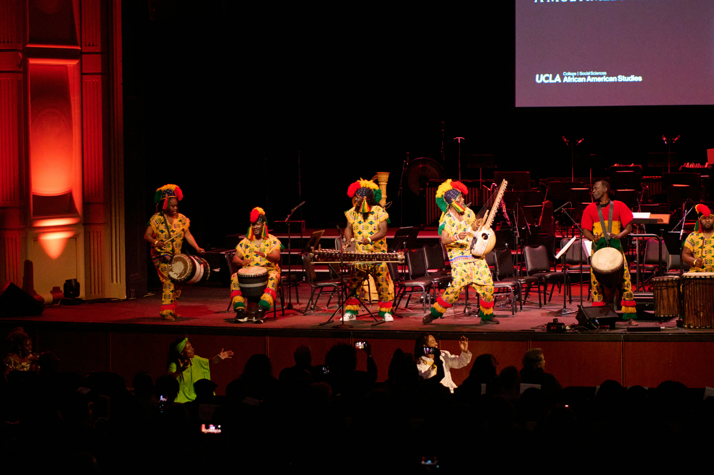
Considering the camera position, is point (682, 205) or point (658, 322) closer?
point (658, 322)

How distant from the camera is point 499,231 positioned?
20859 mm

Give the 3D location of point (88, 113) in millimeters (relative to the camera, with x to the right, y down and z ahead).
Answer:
(-3808, -1769, 22734)

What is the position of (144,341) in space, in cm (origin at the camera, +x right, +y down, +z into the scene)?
(-239, 117, 1798)

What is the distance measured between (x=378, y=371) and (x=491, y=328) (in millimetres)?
1297

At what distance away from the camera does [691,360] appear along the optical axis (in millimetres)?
15844

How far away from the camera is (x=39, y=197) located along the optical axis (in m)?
22.3

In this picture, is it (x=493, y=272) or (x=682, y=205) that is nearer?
(x=493, y=272)

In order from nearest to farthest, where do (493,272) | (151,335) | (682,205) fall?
(151,335)
(493,272)
(682,205)

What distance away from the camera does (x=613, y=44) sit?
26.6 meters

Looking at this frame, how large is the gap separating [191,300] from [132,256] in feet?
4.03

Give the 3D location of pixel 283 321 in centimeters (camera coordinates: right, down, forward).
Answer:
(-86, 98, 1870)

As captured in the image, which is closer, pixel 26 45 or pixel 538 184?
pixel 26 45

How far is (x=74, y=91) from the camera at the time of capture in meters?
22.7

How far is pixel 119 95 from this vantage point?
22.9 metres

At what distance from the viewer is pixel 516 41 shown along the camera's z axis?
2747cm

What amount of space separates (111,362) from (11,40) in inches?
212

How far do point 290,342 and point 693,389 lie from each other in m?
6.13

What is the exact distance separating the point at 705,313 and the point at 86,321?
7.35 meters

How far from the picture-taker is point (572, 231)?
28.3m

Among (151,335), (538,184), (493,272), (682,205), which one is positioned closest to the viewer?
(151,335)

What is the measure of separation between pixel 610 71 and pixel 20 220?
10.6m

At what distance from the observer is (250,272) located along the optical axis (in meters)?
18.5
